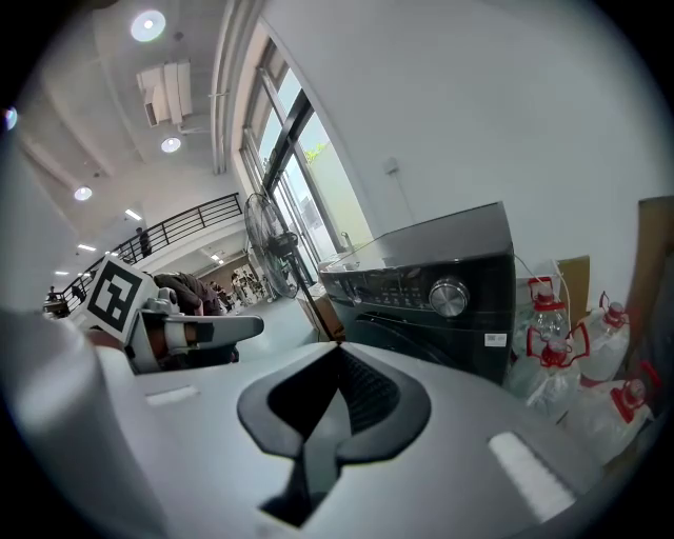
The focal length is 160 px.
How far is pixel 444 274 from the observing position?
0.733 ft

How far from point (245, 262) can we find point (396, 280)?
5440 mm

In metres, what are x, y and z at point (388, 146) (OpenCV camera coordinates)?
(0.305, -0.756, 0.853)

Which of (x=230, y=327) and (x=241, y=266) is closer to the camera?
(x=230, y=327)

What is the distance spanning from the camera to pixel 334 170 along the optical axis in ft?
5.409

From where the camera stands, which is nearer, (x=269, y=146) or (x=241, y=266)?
(x=269, y=146)

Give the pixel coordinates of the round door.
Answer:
[392, 338]

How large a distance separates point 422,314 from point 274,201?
3.682 metres

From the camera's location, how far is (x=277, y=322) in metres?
2.484

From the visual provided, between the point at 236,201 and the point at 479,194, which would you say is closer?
the point at 479,194

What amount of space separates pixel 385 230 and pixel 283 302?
295.2cm

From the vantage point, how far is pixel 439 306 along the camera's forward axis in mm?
235

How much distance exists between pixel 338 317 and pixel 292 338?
1.516 m

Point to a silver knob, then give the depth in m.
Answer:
(448, 298), 0.221 m

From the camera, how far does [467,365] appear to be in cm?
24.7

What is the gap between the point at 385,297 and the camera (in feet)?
1.144

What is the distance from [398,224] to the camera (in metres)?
1.066

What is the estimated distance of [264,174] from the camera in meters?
2.747

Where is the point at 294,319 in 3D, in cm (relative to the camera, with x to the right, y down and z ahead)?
(-72.1, 85.4, 237.2)
